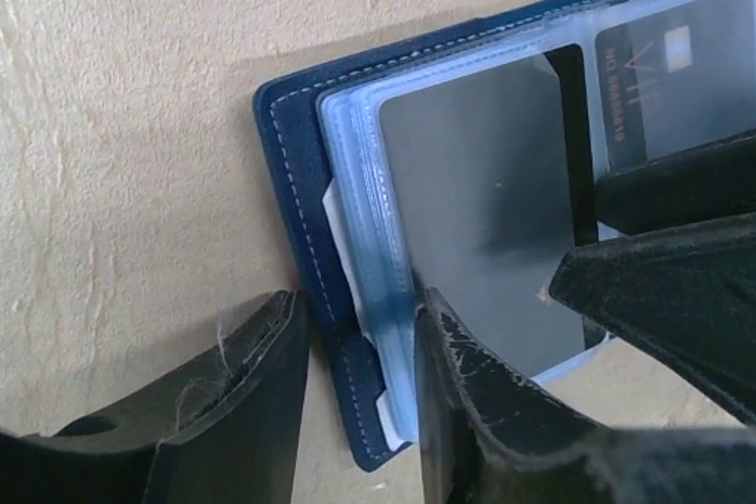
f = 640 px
Operator: Can you see if the thin credit card at pixel (678,69) is left of the fingertips? (Y/N)
Robot: N
Operator: How far is the grey card at pixel (473,128) from the end of the gripper fingers, in centimeters?
Robot: 4.9
Operator: Moving forward 3 centimeters along where it's aimed, does the hand stay short of the thin credit card at pixel (678,69)? (Y/N)
Robot: Y
